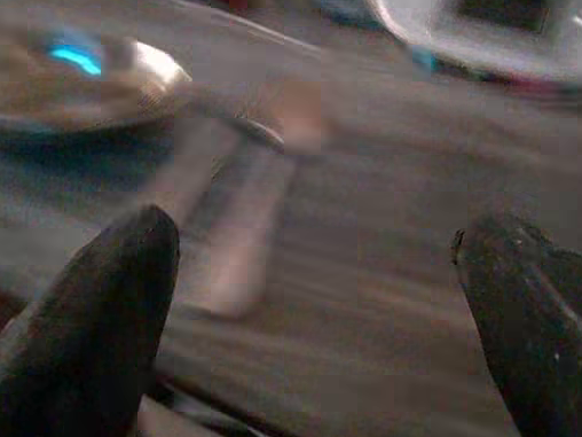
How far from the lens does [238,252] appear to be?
18.6cm

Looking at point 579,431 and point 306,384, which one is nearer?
point 579,431

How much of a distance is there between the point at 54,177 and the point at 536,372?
0.217m

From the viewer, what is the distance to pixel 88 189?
0.216 metres

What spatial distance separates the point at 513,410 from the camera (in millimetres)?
77

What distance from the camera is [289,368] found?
157 millimetres

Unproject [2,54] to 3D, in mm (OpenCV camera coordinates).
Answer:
(-193, -110, 303)

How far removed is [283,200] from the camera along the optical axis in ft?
0.703

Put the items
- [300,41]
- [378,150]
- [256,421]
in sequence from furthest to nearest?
1. [300,41]
2. [378,150]
3. [256,421]

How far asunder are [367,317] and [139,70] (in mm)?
226

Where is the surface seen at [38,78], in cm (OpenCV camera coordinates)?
(-15.8, -8.8, 28.4)

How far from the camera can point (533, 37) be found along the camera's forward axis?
384mm

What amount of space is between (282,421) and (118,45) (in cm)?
26.9

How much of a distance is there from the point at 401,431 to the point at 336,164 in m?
0.134

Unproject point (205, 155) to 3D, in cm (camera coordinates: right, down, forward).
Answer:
(-4.5, -3.3, 24.3)

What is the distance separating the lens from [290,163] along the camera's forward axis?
0.239 meters

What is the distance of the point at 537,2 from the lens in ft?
1.361

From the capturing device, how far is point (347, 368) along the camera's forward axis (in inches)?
6.13

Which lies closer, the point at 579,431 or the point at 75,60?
the point at 579,431

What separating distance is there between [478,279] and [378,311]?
0.082 m

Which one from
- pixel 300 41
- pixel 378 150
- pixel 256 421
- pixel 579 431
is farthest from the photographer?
pixel 300 41

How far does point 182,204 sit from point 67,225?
49 millimetres

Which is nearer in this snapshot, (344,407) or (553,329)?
(553,329)
